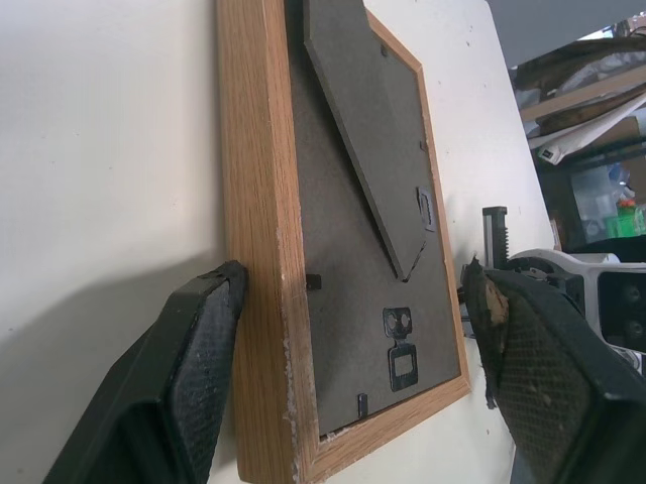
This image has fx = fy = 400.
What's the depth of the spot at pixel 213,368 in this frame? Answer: Maybe 0.078 meters.
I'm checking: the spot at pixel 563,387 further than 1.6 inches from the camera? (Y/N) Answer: Y
